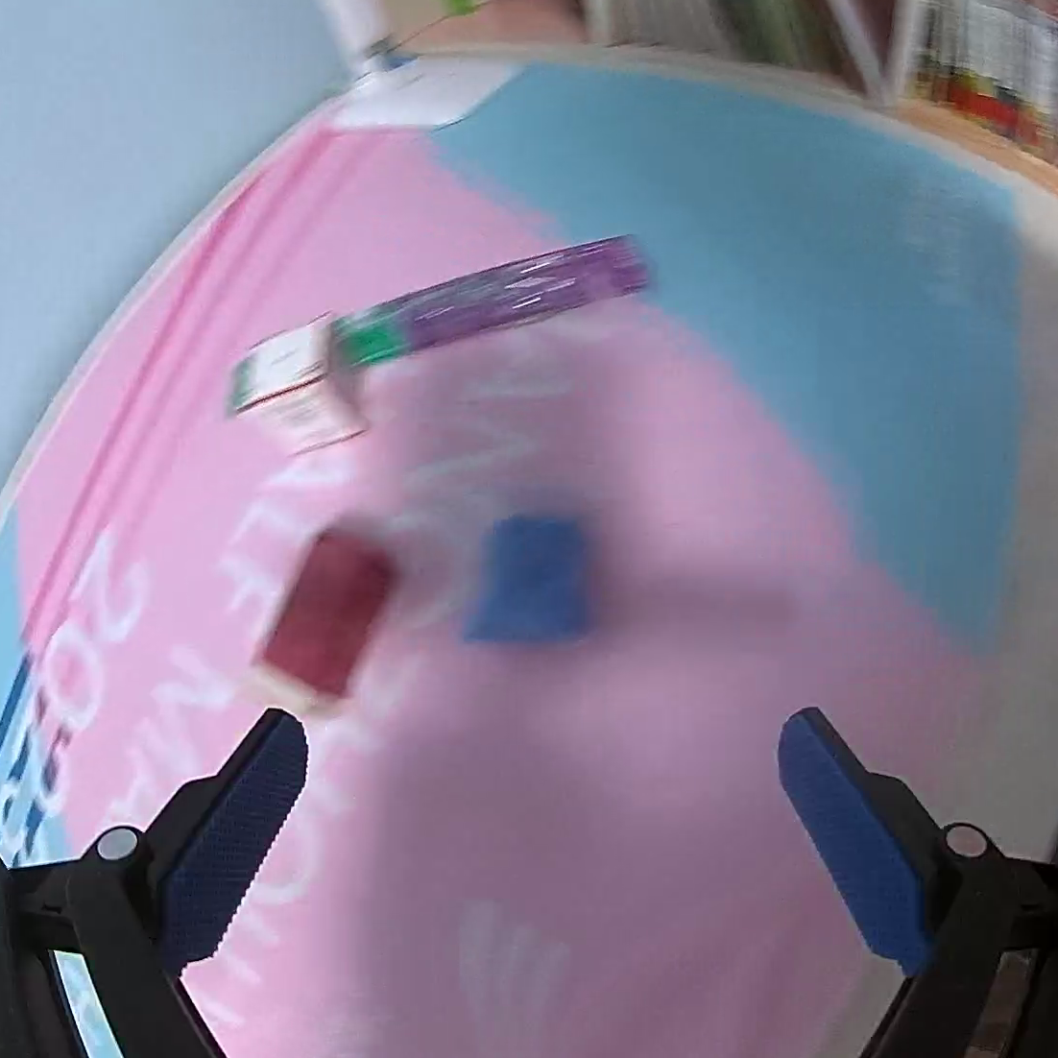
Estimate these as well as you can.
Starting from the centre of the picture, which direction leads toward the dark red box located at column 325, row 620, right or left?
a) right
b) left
b

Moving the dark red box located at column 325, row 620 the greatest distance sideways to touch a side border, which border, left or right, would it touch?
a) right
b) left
a

